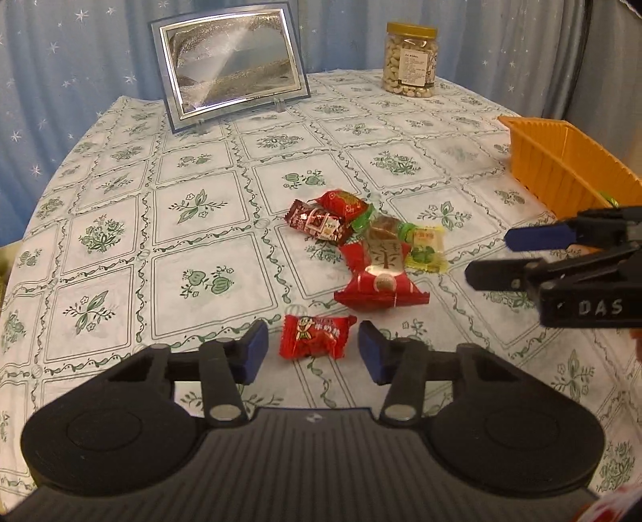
[request] After a left-right flip of the picture, where would the red candy packet seen at 306,336 sit relative to the jar: left or right?
[reply] right
[request] If the jar were pushed toward the right edge of the photo, would it get horizontally farther from the red candy packet seen at 306,336?
[reply] yes
[request] Stretching a string straight from the camera to each, which of the jar or the red candy packet seen at 306,336 needs more string?
[reply] the jar
[request] A robot must accept the correct claim about distance to the camera. Which does it accept: the jar is nearer or the red candy packet seen at 306,336 is nearer?
[reply] the red candy packet is nearer
[request] If a camera held a short fixed distance away must tile images to capture a whole object, which of the jar or the red candy packet seen at 306,336 would need fewer tiles?
[reply] the red candy packet
[request] If the red candy packet seen at 306,336 and the jar were moved into a crowded drawer, which would need the smaller clear patch, the jar or the red candy packet seen at 306,336?
[reply] the red candy packet
